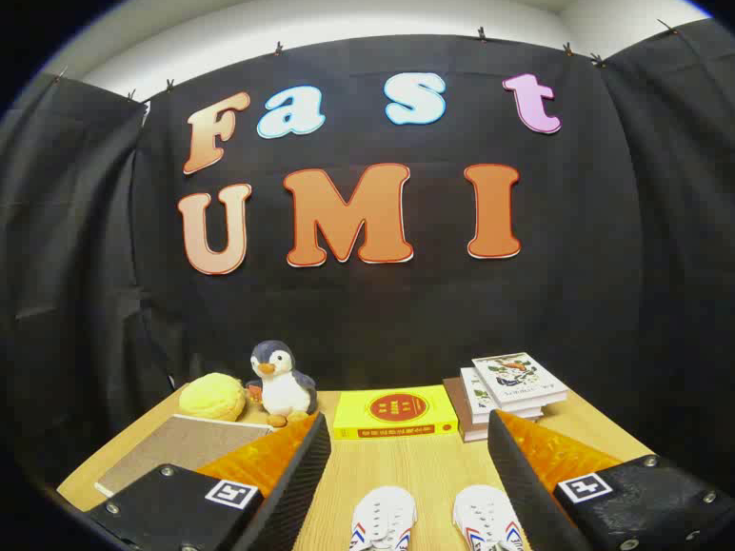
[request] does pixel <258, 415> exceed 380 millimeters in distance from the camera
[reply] yes
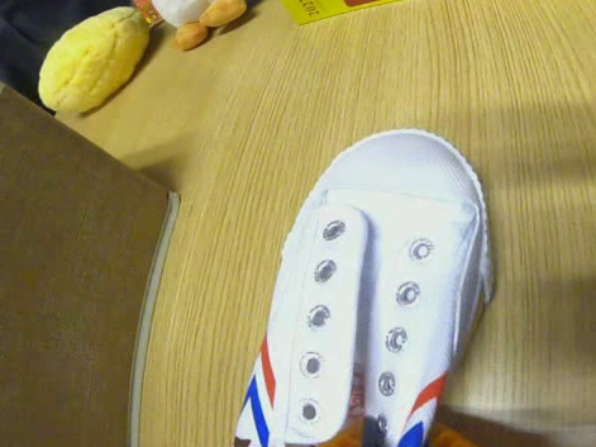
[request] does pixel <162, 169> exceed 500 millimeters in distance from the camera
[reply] no
